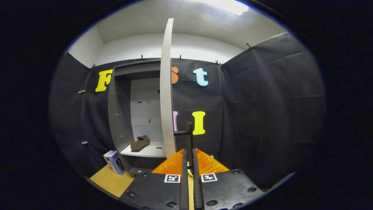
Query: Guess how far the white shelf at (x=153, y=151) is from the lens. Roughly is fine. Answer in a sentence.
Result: The distance between the lens and the white shelf at (x=153, y=151) is 47 cm.
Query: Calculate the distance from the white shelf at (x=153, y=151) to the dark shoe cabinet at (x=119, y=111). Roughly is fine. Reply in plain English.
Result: Straight-line distance, the white shelf at (x=153, y=151) to the dark shoe cabinet at (x=119, y=111): 36 cm.
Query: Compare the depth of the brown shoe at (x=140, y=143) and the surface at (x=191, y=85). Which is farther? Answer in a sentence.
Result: Checking the brown shoe at (x=140, y=143) against the surface at (x=191, y=85), the farther from the camera turns out to be the surface at (x=191, y=85).
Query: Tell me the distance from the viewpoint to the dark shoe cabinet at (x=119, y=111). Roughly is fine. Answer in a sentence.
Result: The dark shoe cabinet at (x=119, y=111) is at a depth of 49 cm.
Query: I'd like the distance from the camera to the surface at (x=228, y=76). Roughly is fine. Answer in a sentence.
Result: The distance between the lens and the surface at (x=228, y=76) is 119 cm.
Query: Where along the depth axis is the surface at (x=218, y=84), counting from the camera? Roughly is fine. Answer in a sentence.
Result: Seen from the camera, the surface at (x=218, y=84) lies at a depth of 124 cm.
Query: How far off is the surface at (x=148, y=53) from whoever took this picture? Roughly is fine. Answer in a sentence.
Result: The distance between the lens and the surface at (x=148, y=53) is 94 cm.
